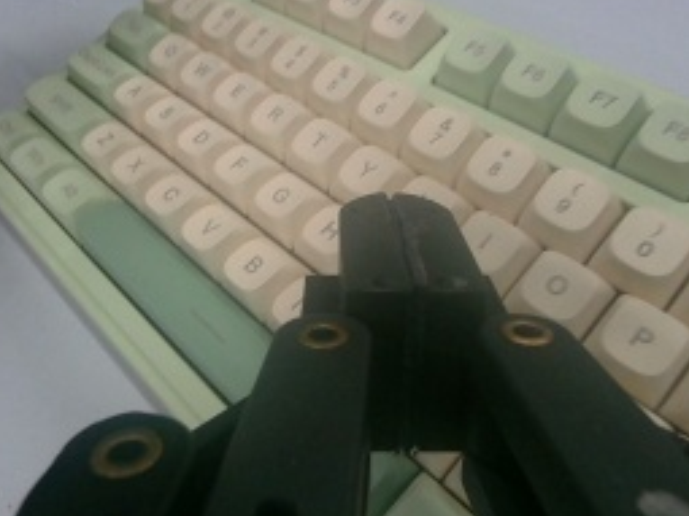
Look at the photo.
farther from camera (the keyboard at column 587, row 98 vs the spot at column 225, row 433): The keyboard at column 587, row 98
point-to-point distance the spot at column 314, row 117–the spot at column 428, row 306: 4.0 inches
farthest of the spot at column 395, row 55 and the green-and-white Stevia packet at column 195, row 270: No green-and-white Stevia packet in this image
